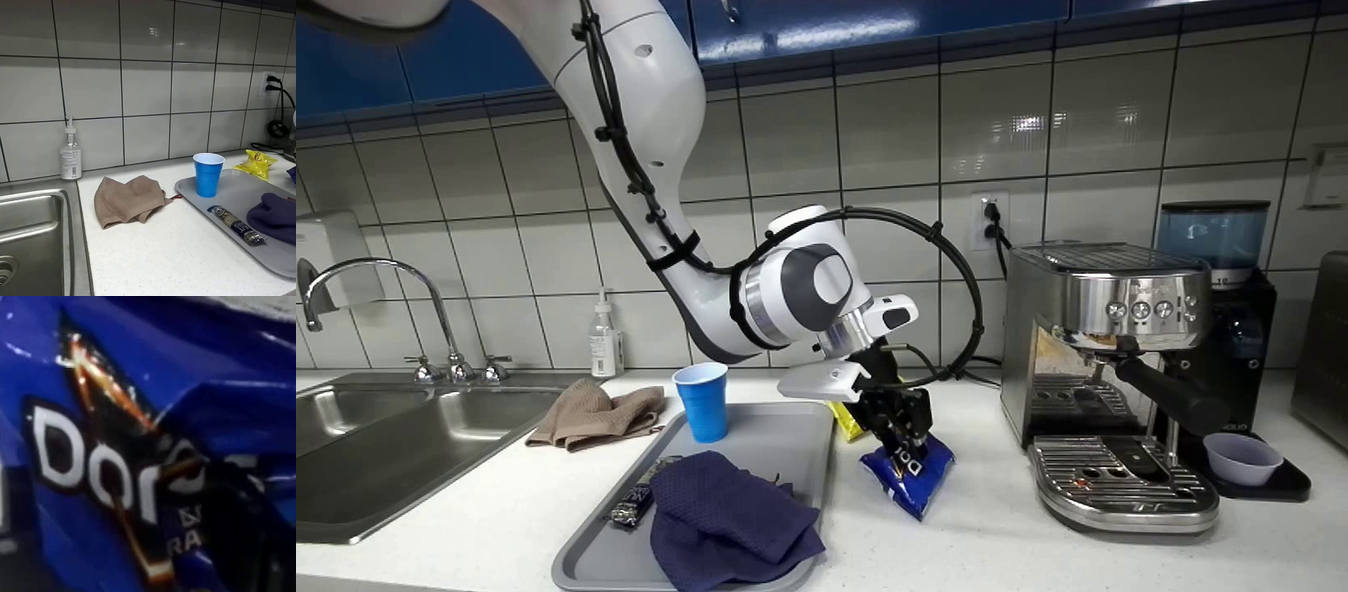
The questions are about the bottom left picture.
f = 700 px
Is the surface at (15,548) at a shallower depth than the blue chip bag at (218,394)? yes
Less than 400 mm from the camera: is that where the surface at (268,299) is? yes
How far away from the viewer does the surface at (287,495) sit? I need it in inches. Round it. 7 in
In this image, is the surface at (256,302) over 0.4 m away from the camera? no
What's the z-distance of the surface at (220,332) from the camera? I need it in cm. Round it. 15 cm
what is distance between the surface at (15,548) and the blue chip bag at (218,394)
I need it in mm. 55 mm
